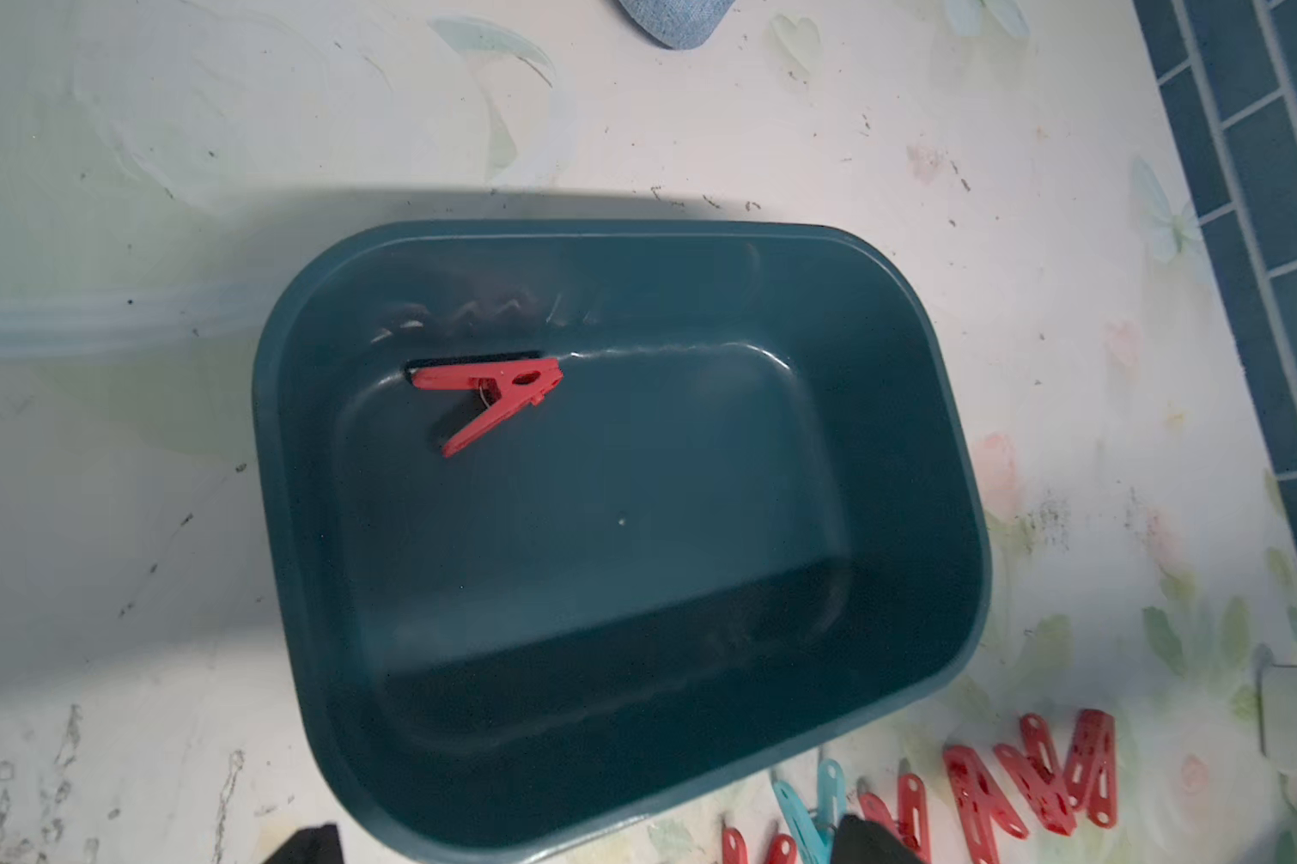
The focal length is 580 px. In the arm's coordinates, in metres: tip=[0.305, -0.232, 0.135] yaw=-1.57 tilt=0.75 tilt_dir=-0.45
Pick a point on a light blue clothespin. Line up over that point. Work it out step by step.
Light blue clothespin: pixel (812, 831)
Where the gripper would land: (459, 720)
Offset right in the picture ≈ 0.147 m
Offset up in the picture ≈ -0.049 m
Picture right, in the arm's axes = (cos(yaw), sin(yaw)) = (cos(-1.57), sin(-1.57)) = (0.001, -1.000)
Picture up, in the arm's axes = (-sin(yaw), cos(yaw)) = (1.000, 0.001)
Move = offset right * picture right + offset up * picture up = 0.147 * (0.001, -1.000) + (-0.049) * (1.000, 0.001) = (-0.049, -0.147) m
Target = tip + move = (0.305, -0.232) + (-0.049, -0.147) = (0.256, -0.379) m
Distance to move = sqrt((-0.049)^2 + (-0.147)^2) = 0.155 m
Lined up already (within 0.02 m)? 0.155 >= 0.02, so no
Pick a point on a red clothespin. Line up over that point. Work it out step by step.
Red clothespin: pixel (514, 385)
Where the gripper would land: (459, 720)
Offset right in the picture ≈ 0.014 m
Offset up in the picture ≈ 0.115 m
Picture right, in the arm's axes = (cos(yaw), sin(yaw)) = (cos(-1.57), sin(-1.57)) = (0.001, -1.000)
Picture up, in the arm's axes = (-sin(yaw), cos(yaw)) = (1.000, 0.001)
Move = offset right * picture right + offset up * picture up = 0.014 * (0.001, -1.000) + 0.115 * (1.000, 0.001) = (0.115, -0.014) m
Target = tip + move = (0.305, -0.232) + (0.115, -0.014) = (0.420, -0.246) m
Distance to move = sqrt(0.115^2 + (-0.014)^2) = 0.116 m
Lined up already (within 0.02 m)? 0.116 >= 0.02, so no
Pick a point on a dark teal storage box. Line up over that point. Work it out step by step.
Dark teal storage box: pixel (606, 610)
Where the gripper would land: (459, 720)
Offset right in the picture ≈ 0.056 m
Offset up in the picture ≈ 0.036 m
Picture right, in the arm's axes = (cos(yaw), sin(yaw)) = (cos(-1.57), sin(-1.57)) = (0.001, -1.000)
Picture up, in the arm's axes = (-sin(yaw), cos(yaw)) = (1.000, 0.001)
Move = offset right * picture right + offset up * picture up = 0.056 * (0.001, -1.000) + 0.036 * (1.000, 0.001) = (0.036, -0.056) m
Target = tip + move = (0.305, -0.232) + (0.036, -0.056) = (0.341, -0.288) m
Distance to move = sqrt(0.036^2 + (-0.056)^2) = 0.067 m
Lined up already (within 0.02 m)? 0.067 >= 0.02, so no
